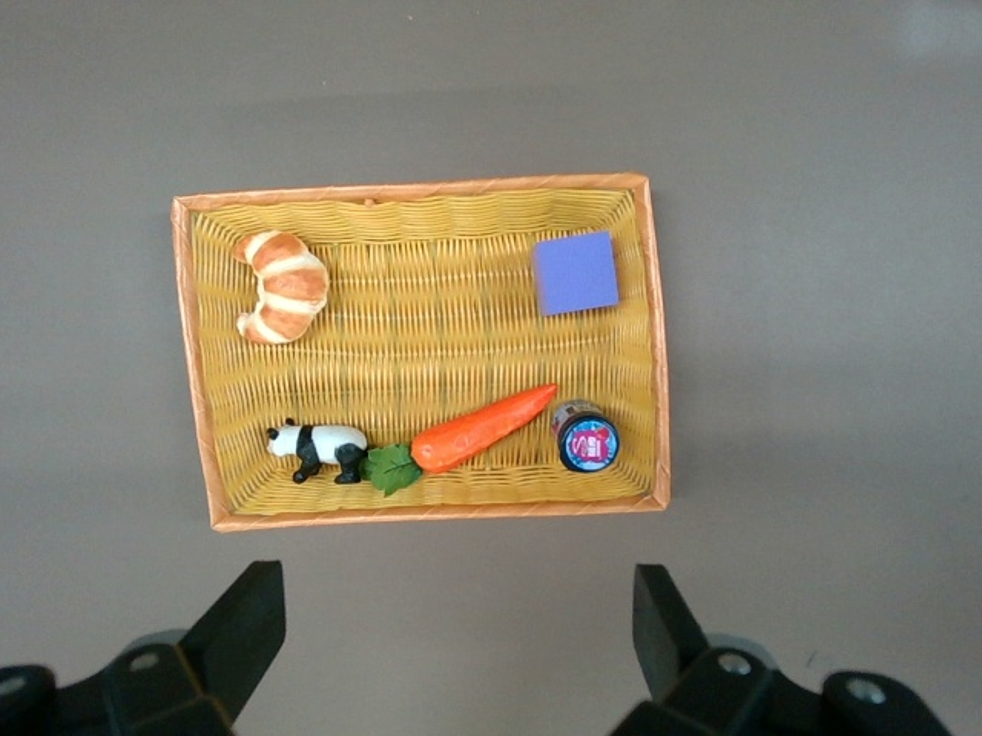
Horizontal centring requires the croissant at (292, 275) to move toward the right.
The basket at (431, 330) reaches the croissant at (292, 275) after moving, by the camera's directions, 11.1 centimeters to the left, 4.2 centimeters up and 5.4 centimeters back.
